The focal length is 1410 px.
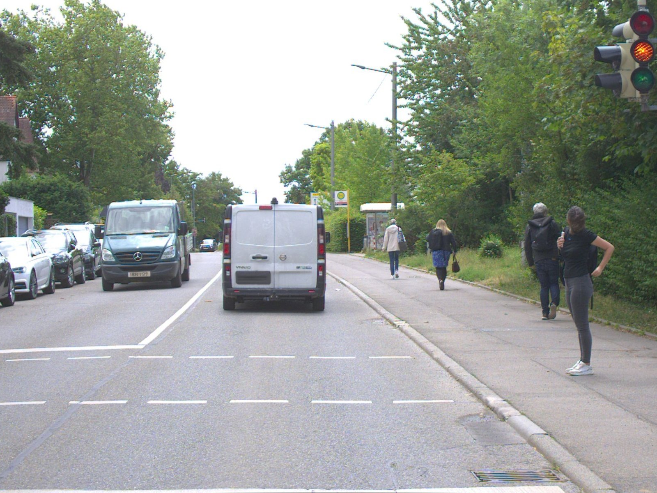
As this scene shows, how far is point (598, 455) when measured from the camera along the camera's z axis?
9094 mm

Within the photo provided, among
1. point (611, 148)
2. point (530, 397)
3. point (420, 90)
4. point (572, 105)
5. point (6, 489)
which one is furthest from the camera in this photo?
point (420, 90)

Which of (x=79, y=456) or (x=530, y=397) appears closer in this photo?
(x=79, y=456)

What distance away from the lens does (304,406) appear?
1194cm

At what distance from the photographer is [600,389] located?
1271 centimetres

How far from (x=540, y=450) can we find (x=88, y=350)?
911cm

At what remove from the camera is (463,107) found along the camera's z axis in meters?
57.5

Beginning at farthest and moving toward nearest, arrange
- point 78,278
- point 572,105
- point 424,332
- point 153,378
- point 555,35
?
point 78,278
point 555,35
point 572,105
point 424,332
point 153,378

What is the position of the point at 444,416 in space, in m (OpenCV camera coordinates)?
(0.94, 1.37, 11.42)

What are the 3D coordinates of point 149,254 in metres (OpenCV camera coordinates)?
(-4.50, 0.21, 35.42)

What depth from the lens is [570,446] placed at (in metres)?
9.36

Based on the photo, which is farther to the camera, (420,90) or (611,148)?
(420,90)

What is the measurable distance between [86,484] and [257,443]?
5.91ft

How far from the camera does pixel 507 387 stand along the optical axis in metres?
13.0

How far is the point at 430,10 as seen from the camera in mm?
63847

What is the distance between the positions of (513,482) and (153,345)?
10.0 metres

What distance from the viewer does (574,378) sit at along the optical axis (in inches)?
542

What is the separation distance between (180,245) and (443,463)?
88.2ft

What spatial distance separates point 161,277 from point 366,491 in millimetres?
27754

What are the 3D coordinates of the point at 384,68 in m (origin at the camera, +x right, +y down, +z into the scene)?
(2.64, -8.32, 66.11)

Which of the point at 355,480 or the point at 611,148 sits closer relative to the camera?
the point at 355,480

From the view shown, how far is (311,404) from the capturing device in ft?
40.4

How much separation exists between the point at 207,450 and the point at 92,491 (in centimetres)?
156
